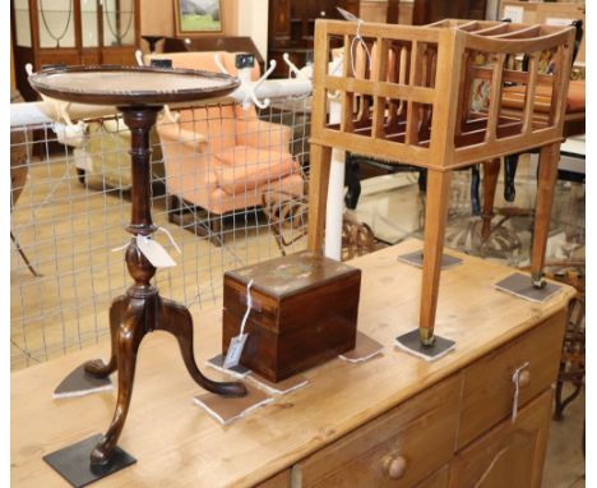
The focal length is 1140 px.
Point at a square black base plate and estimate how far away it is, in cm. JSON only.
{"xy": [527, 288], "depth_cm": 198.4}
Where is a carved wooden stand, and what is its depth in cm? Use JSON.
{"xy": [140, 295], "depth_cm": 146.0}
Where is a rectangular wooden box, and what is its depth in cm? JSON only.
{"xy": [292, 313], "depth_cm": 159.2}
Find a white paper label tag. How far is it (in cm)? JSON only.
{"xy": [154, 253], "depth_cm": 142.9}
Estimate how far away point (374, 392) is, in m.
1.611
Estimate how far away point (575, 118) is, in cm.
262.9
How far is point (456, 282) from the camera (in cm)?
201.6
